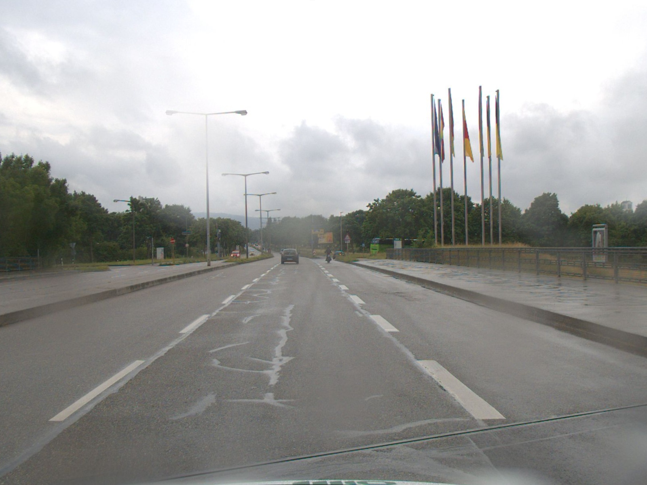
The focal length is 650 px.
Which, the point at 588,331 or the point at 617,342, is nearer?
the point at 617,342

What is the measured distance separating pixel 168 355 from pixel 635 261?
1489cm

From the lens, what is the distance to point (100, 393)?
6.40m

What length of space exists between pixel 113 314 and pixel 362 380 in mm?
8295

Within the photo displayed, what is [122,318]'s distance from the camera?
12918 millimetres

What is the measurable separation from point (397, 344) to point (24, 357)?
5163 millimetres

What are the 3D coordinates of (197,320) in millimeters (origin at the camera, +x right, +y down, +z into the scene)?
(-2482, 1471, 12833)

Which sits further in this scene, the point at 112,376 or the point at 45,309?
the point at 45,309

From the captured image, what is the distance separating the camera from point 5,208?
5589cm

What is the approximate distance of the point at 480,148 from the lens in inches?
3160

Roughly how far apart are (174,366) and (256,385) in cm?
161

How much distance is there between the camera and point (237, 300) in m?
17.7

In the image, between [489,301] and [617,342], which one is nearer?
[617,342]

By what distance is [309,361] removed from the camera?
26.8 feet

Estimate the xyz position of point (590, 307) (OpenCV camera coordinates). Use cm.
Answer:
(521, 121, 1283)

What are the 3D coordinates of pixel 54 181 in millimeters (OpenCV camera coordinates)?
(-24264, -5220, 58435)

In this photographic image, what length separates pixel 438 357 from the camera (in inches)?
343

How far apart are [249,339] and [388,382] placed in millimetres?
3809

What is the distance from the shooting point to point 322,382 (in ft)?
23.1

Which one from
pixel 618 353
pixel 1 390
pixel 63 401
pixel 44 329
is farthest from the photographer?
pixel 44 329

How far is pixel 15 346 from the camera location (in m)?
9.44

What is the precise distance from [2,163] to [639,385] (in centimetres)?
5898

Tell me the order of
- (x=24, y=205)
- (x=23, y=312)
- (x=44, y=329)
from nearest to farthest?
(x=44, y=329) < (x=23, y=312) < (x=24, y=205)
